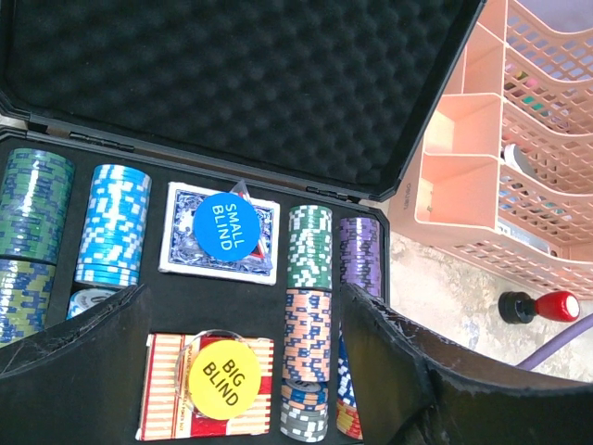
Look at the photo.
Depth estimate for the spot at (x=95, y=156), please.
Its depth is about 10.5 inches.
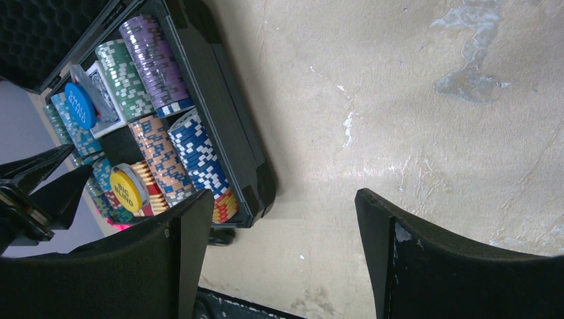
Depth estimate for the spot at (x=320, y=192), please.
Its depth is about 10.5 inches.
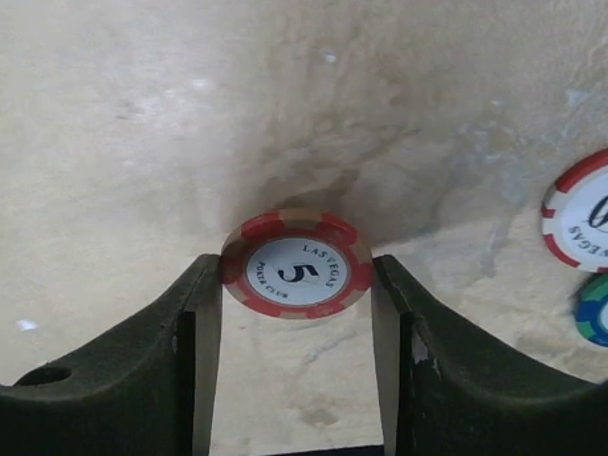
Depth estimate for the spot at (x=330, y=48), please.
Its depth is about 4.8 inches.
